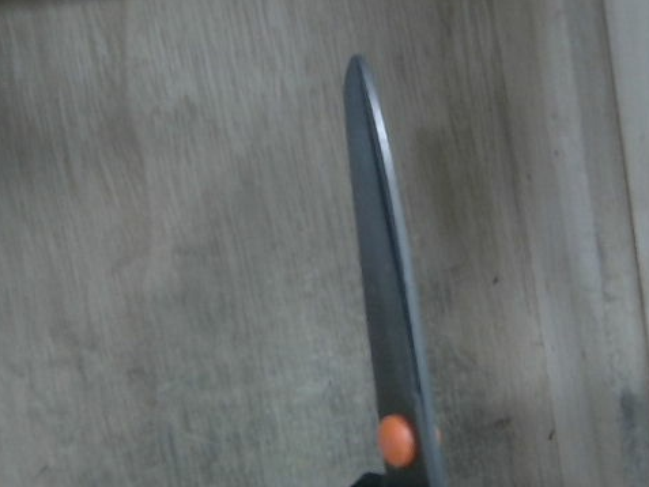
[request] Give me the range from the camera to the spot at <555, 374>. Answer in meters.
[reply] about 0.179m
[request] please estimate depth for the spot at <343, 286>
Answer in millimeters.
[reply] about 175mm
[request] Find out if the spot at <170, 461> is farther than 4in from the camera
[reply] yep
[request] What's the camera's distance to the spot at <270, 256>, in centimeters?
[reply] about 17.2cm
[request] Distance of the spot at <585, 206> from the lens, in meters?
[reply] about 0.148m
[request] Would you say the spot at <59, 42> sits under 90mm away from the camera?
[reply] nope
